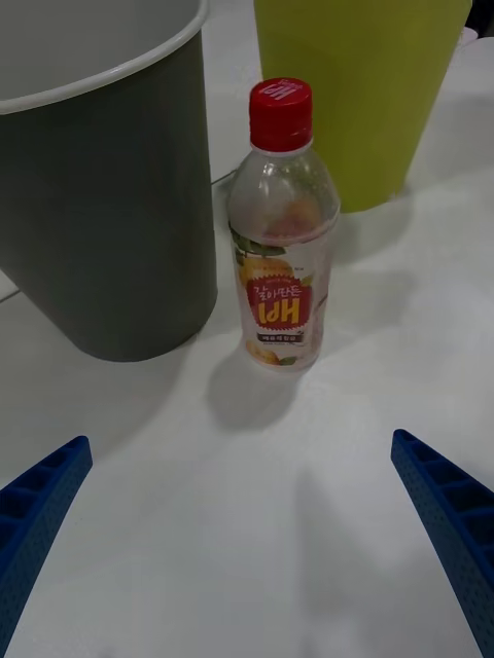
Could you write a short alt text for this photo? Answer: A robot gripper faces a red-capped drink bottle between two bins.
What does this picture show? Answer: A plastic drink bottle with a red cap stands on a white surface beside a dark gray bin and a yellow-green bin, with blue gripper fingers at the lower edges.
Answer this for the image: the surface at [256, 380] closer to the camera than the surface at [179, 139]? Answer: no
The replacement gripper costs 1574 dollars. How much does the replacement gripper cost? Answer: 1574 dollars
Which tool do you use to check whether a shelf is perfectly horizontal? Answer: A spirit level
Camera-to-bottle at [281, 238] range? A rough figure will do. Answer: Looking through the camera, the bottle at [281, 238] is about 9 inches away.
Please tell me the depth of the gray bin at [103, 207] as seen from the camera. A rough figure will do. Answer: The image puts the gray bin at [103, 207] at a depth of 9 inches.
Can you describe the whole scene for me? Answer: Two blue gripper fingers reach in from the lower corners over a white surface. Ahead of them stands a clear bottle with a red cap and a Korean label. A dark gray bin is on the left, and a yellow-green bin is behind the bottle.
